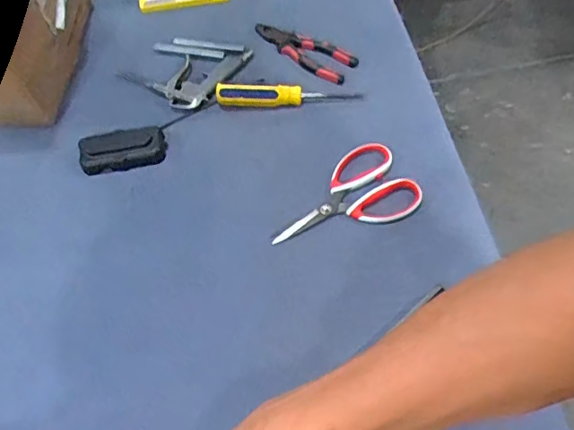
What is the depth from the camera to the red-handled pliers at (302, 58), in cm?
76.6
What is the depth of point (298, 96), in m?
0.707
